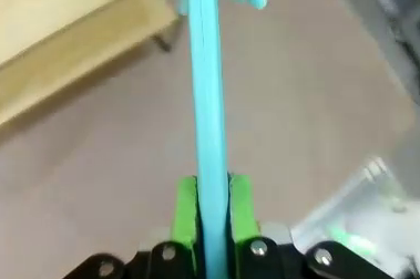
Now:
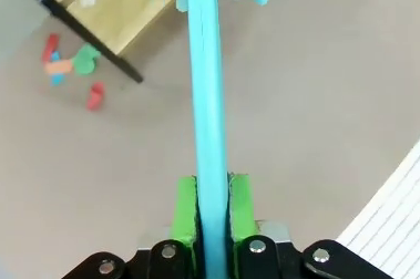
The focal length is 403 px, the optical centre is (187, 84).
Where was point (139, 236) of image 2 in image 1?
out of view
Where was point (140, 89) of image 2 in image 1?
out of view
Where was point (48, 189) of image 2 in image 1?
out of view
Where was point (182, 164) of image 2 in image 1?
out of view
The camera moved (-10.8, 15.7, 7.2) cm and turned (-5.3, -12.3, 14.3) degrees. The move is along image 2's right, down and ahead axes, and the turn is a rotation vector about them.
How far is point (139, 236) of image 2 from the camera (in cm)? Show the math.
Same point in image 1: out of view, so can't triangulate
Depth by eye ~ 59.3 cm
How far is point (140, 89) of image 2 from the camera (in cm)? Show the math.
Same point in image 1: out of view, so can't triangulate
Depth by eye ~ 62.9 cm
